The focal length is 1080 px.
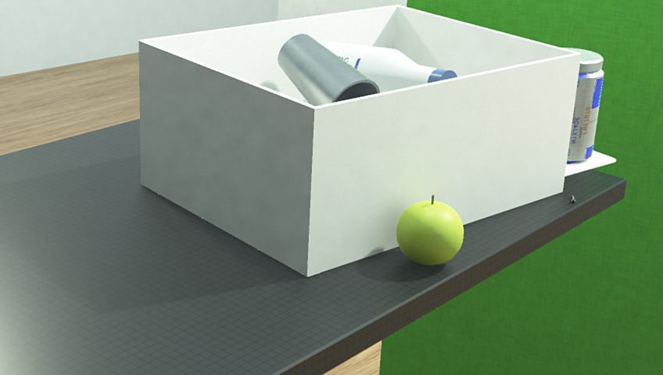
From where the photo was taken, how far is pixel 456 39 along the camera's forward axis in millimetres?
1371

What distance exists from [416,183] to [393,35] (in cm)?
39.2

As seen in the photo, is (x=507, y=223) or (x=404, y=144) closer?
(x=404, y=144)

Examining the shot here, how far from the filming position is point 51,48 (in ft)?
15.404

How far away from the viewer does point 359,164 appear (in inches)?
41.24

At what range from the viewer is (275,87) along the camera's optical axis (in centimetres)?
134.0

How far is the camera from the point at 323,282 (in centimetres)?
104.0

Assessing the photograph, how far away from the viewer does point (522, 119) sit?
120.1cm

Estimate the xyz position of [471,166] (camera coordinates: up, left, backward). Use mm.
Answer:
(23, -150, -1165)

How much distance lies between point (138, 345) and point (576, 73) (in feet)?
2.013

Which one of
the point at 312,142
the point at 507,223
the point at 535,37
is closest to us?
the point at 312,142

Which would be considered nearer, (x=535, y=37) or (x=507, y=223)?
(x=507, y=223)

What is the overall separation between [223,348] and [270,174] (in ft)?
0.689

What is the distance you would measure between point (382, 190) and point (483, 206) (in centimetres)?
16.9

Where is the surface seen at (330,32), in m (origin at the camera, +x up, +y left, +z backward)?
(0.197, 0.001, -1.373)

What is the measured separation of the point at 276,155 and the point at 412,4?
37.20 inches

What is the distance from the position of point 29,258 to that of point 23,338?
0.159 m

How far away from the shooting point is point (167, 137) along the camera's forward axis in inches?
46.80

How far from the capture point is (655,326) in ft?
5.814

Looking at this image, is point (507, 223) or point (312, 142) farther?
point (507, 223)

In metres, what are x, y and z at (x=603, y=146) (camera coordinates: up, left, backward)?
(0.066, -0.440, -1.751)

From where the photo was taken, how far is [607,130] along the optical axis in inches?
68.46

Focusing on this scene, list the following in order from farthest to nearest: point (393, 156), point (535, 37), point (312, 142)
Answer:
point (535, 37) → point (393, 156) → point (312, 142)
